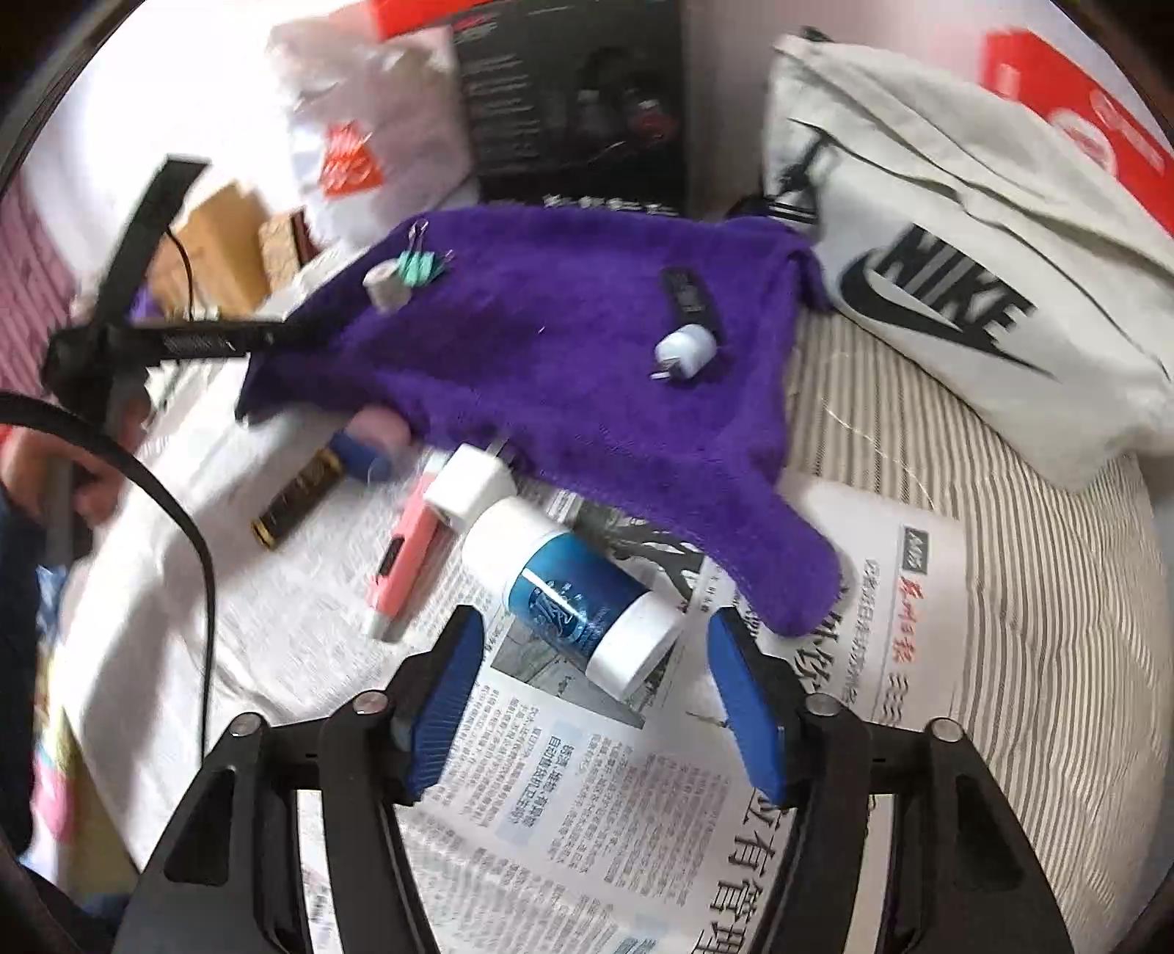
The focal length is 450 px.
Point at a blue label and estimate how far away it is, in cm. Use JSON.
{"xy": [569, 594], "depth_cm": 13.5}
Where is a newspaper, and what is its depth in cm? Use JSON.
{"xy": [580, 823], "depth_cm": 12.1}
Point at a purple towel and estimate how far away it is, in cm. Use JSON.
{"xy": [544, 323], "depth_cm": 26.1}
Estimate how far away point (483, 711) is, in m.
0.147
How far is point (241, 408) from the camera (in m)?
0.236
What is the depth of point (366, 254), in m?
0.304
